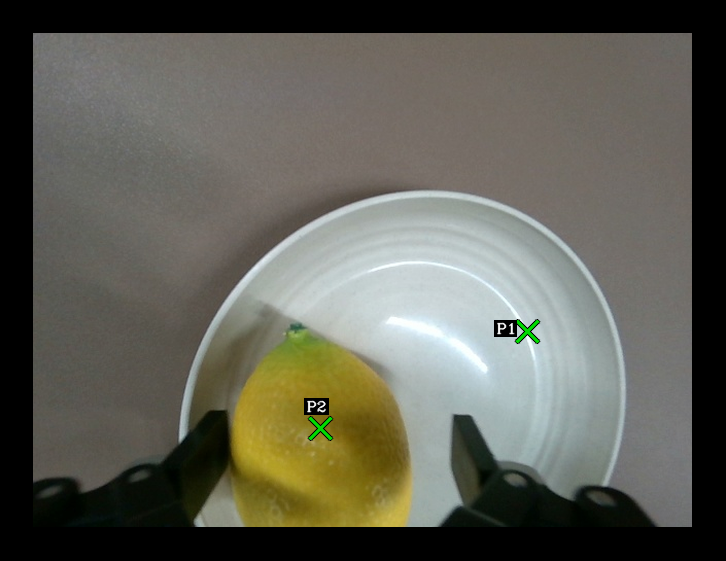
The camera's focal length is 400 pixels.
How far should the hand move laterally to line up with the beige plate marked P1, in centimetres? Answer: Approximately 8.7 cm right.
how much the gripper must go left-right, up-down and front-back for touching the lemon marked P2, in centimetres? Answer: Head 0.3 cm left, 2.2 cm up and 4.1 cm back.
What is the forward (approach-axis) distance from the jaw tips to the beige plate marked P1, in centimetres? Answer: Around 2.9 cm forward.
